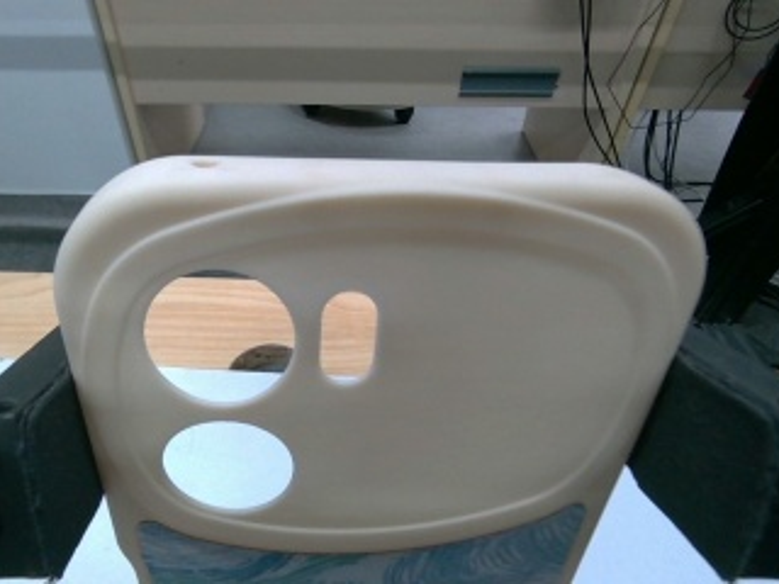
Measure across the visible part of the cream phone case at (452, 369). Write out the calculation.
Actual span ~ 8.0 cm
Endpoints: (74, 369), (663, 369)
Span in pixels = 663 - 74 = 589 px
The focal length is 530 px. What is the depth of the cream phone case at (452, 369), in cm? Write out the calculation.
Depth = focal length * actual span / span in pixels = 530 * 8.0 / 589 = 7.2 cm
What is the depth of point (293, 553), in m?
0.082
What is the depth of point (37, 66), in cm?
122.0
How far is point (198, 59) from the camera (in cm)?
122.0
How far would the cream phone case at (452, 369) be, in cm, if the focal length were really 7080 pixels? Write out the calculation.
Depth = focal length * actual span / span in pixels = 7080 * 8.0 / 589 = 96.2 cm
